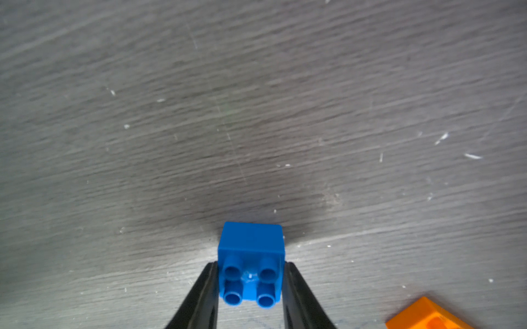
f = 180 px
**At what distance from the camera does the orange lego brick at pixel (423, 315) appear? Reply in plain English.**
Close to 0.108 m.

**What left-right shift would put the TCP in line with the blue brick at pixel (251, 248)? Reply in plain English.**
For the blue brick at pixel (251, 248): 0.003 m to the left.

**From the wrist camera's point of view, how high or low is the orange lego brick at pixel (423, 315) relative to the gripper's aim? Reply in plain English.**
Go 0.034 m down.

**What is the distance between the camera and the blue brick at pixel (251, 248)? Reply in plain English.**
The depth is 0.087 m.

**If the gripper were to line up with the orange lego brick at pixel (423, 315), would it shift left or right? Reply in plain English.**
My answer: right.

